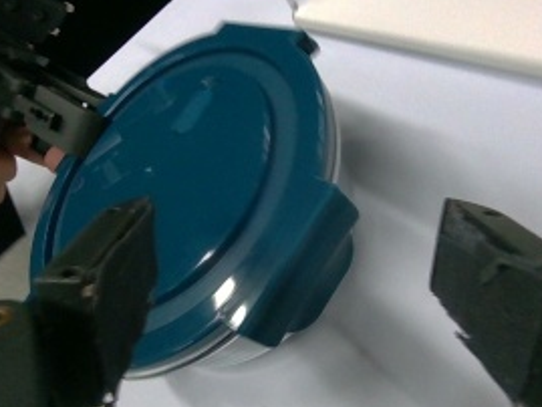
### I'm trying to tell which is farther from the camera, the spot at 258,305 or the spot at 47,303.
spot at 258,305

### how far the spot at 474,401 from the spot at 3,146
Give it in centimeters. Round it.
28

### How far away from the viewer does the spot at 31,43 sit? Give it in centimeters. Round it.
27

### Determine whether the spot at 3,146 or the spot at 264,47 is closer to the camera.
spot at 264,47

